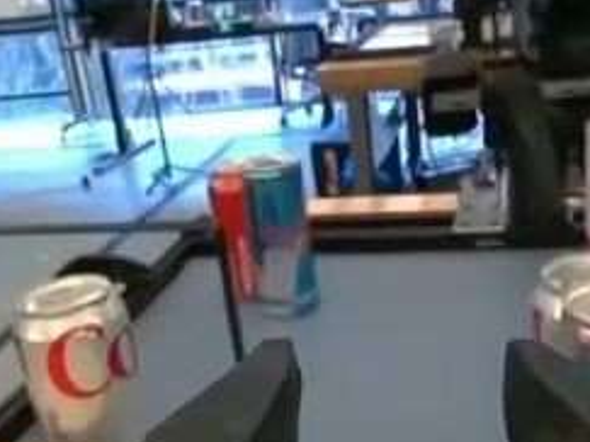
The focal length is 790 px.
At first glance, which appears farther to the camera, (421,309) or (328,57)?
(328,57)

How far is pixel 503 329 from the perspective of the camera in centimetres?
62.9

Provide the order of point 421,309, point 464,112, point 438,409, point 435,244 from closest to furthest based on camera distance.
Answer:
point 464,112 < point 438,409 < point 421,309 < point 435,244

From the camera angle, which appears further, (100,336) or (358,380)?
(358,380)

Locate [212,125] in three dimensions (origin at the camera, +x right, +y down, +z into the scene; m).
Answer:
(-0.506, -0.593, 4.951)

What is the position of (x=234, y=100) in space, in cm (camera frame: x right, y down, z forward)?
(-36.7, -73.9, 491.1)

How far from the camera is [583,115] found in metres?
0.447

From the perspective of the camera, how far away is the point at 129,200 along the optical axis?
3.961 m

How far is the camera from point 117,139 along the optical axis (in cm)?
484.7

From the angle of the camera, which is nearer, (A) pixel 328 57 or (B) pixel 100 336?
(B) pixel 100 336

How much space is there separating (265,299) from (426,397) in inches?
7.52

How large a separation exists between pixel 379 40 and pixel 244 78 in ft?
7.709

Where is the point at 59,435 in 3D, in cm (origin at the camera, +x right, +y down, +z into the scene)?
(-13.8, 12.7, 46.4)

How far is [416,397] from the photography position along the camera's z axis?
550 mm

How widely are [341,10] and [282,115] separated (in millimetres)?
704

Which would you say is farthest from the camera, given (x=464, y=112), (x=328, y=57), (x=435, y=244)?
(x=328, y=57)

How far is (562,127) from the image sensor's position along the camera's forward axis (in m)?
0.447

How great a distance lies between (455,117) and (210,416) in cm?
38.8

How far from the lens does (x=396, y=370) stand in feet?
1.922

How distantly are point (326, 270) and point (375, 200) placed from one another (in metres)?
0.185

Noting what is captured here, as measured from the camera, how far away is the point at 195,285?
790 mm

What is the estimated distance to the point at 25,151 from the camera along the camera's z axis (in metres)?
5.059

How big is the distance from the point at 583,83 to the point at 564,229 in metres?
0.347
